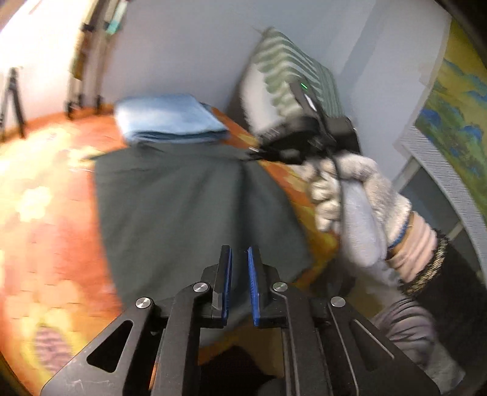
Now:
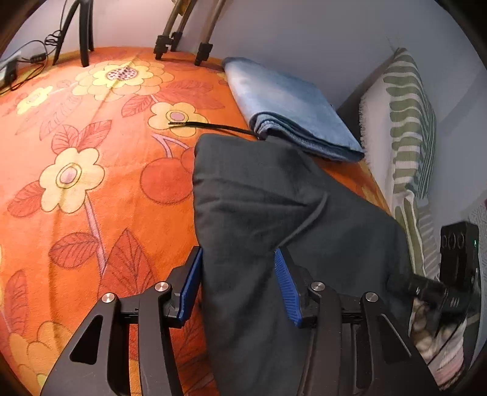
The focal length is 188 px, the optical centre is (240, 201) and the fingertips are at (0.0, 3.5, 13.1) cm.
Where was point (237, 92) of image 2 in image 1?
[121, 125]
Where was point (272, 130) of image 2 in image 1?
[141, 142]
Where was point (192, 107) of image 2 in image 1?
[93, 147]
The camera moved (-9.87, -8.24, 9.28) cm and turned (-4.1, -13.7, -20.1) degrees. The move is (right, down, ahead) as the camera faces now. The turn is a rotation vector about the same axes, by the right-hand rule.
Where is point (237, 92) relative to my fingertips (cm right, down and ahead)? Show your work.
In image 1: (121, 125)
Lens distortion: too large to triangulate
Depth by eye ≈ 25.2 cm
Right of the camera ≈ -0.5 cm
Down from the camera ≈ -16.8 cm
Offset = (right, down, depth) - fingertips = (-0.5, -16.8, 25.2) - (0.0, 3.5, 13.1) = (-0.5, -20.3, 12.1) cm
Between the fingers? no
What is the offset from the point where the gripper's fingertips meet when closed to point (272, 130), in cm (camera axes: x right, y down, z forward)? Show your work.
In image 1: (141, 142)
Lens distortion: too large to triangulate
Depth by eye ≈ 21.2 cm
Right of the camera ≈ 3.8 cm
Down from the camera ≈ -8.6 cm
Offset = (right, down, depth) - fingertips = (3.8, -8.6, 21.2) - (0.0, 3.5, 13.1) = (3.8, -12.1, 8.1) cm
Between the fingers? no
